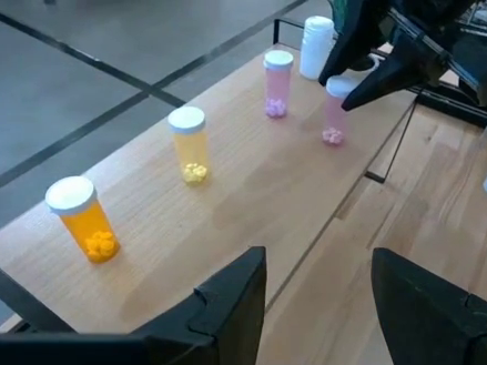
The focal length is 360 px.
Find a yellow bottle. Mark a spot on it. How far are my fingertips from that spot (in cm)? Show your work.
Where the fingertips would meet: pixel (326, 265), depth ≈ 11.0 cm
Yellow bottle: pixel (189, 145), depth ≈ 27.2 cm
Ahead = object depth − fingertip depth = 27.2 − 11.0 = 16.2 cm
Right of the fingertips ≈ -8.9 cm
Down from the fingertips ≈ -6.2 cm
Straight-line distance = √(ahead² + right² + down²) = √(16.2² + (-8.9)² + (-6.2)²) = 19.5 cm
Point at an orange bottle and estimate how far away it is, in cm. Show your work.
Pixel: (83, 218)
Edge pixels: (69, 231), (100, 206)
Span in pixels = √((100 − 69)² + (231 − 206)²) = 40 px
Actual span ≈ 2.4 cm
Distance = focal length × actual span ÷ span in pixels = 360 × 2.4 ÷ 40 = 21.6 cm
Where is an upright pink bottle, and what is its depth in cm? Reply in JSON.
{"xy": [334, 110], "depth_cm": 35.3}
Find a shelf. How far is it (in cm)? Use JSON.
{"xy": [259, 179], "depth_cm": 30.8}
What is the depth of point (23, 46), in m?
2.218
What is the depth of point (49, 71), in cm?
205.8
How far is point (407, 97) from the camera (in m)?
0.406
